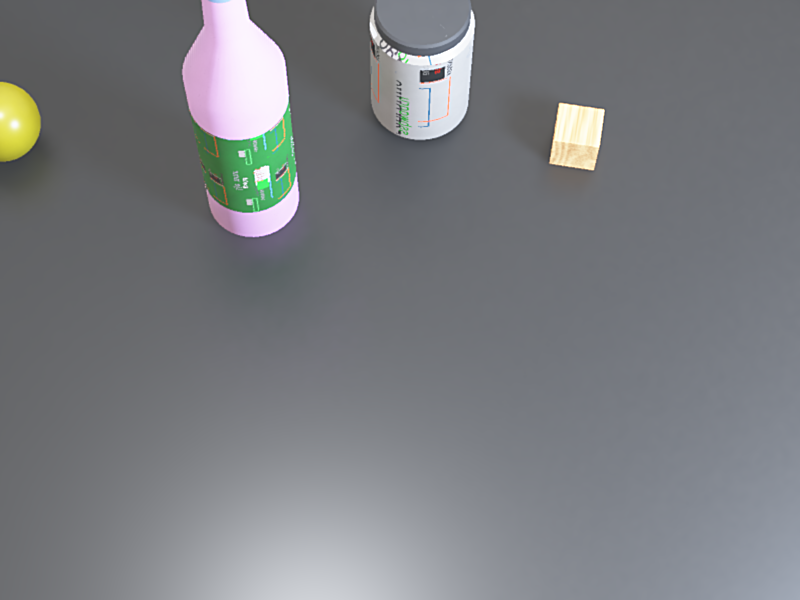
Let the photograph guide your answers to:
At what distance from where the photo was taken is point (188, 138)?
4.305 feet

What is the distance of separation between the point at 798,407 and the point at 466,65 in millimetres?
384

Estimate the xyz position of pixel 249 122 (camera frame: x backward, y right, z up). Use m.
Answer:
(-1.118, -0.111, 0.131)

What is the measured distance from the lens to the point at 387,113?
128.9 centimetres

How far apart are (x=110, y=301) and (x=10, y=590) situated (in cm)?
24.8

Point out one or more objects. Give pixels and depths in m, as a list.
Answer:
- block [576,136]: 1.271 m

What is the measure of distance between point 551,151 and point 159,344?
0.37 metres

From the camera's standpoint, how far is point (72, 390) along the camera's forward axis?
3.954 ft

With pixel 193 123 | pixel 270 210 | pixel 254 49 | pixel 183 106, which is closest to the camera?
pixel 254 49

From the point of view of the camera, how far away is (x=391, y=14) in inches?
47.49

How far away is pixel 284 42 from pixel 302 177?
0.468ft

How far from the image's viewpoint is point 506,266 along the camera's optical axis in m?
1.26

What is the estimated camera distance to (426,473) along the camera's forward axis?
1.18 metres

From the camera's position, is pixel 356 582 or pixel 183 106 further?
pixel 183 106

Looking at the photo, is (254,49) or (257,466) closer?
(254,49)

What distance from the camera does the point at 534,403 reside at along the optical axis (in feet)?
3.95

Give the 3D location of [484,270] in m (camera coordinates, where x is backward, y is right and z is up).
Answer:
(-1.256, 0.070, 0.024)

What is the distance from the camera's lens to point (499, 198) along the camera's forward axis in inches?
50.68
